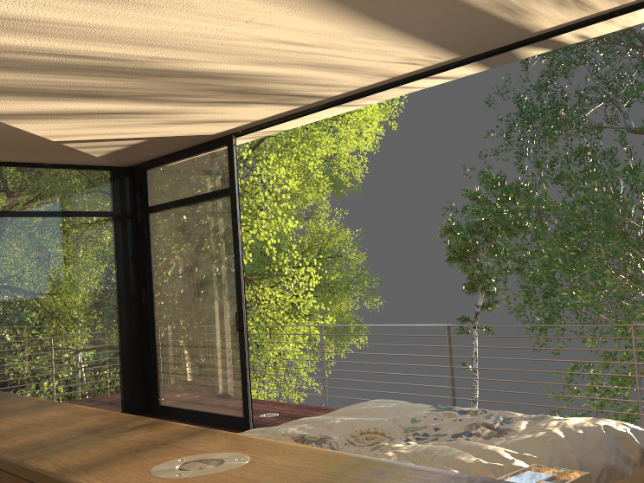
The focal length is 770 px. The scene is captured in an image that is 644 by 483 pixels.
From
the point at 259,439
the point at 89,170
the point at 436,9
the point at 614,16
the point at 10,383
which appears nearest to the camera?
the point at 259,439

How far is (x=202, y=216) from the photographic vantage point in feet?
23.0

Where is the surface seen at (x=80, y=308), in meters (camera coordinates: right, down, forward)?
(-2.28, 0.63, 7.64)

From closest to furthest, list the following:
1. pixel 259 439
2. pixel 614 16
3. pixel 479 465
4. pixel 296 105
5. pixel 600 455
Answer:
pixel 259 439 < pixel 479 465 < pixel 600 455 < pixel 614 16 < pixel 296 105

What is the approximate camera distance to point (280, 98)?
16.2 ft

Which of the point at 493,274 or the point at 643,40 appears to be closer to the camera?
the point at 643,40

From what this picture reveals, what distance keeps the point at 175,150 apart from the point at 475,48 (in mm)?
3695

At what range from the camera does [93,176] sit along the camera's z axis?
25.7 ft

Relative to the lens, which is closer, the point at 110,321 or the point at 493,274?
the point at 110,321

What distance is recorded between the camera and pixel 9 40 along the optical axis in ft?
8.41

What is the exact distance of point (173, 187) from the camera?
292 inches

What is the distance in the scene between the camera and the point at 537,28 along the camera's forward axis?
12.8 ft

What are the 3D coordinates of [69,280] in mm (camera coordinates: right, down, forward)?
(-2370, 359, 7600)

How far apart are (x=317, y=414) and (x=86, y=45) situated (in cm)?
481

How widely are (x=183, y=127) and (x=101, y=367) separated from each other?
314 centimetres

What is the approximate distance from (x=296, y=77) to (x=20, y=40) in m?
1.84

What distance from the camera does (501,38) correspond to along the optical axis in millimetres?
4031

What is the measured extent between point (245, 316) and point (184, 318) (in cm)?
99

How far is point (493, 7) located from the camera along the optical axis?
3210 mm

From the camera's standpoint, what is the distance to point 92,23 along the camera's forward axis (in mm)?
2519

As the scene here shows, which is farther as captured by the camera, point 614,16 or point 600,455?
point 614,16

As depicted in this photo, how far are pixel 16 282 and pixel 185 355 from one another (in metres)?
1.64

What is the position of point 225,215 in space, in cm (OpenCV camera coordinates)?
(-82, -23, 671)
